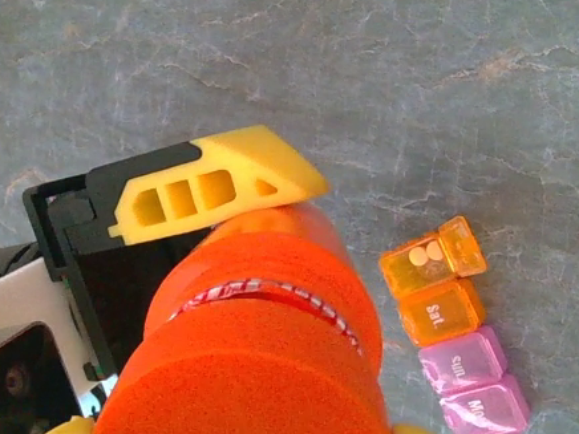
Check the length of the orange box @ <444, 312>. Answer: 4.3 centimeters
